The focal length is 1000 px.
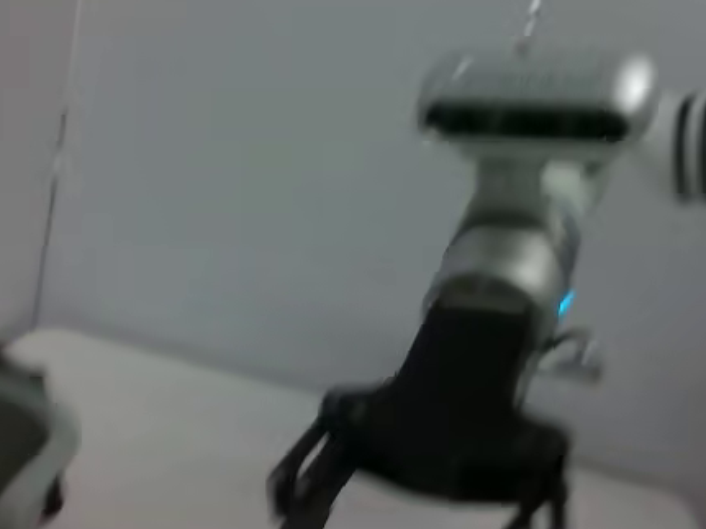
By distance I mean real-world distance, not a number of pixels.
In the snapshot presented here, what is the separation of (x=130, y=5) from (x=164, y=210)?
0.596 ft

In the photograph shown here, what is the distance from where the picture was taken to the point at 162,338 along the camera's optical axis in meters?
0.91

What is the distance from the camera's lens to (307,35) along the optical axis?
33.00 inches

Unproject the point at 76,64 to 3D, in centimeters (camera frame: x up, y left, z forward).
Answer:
(17.7, 24.5, 86.5)

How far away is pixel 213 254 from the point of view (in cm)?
88.8

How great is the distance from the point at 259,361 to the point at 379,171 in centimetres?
20.5

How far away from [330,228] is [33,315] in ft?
0.97

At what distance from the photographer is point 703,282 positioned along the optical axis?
83.9 centimetres

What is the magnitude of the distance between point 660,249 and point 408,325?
0.21 meters

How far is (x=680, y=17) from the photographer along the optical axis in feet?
2.66

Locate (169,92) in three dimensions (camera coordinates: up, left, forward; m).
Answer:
(0.151, 0.160, 0.862)

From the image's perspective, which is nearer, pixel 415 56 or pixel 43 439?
pixel 43 439

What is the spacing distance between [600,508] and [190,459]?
338mm

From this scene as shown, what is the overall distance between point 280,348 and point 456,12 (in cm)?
32.9

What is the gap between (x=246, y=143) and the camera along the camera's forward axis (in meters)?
0.86

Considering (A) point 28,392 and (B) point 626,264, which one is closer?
(A) point 28,392

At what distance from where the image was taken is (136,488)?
0.70m

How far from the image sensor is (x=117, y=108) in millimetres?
870

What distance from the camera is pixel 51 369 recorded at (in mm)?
872

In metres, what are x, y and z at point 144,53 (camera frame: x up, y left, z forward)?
(0.185, 0.181, 0.856)
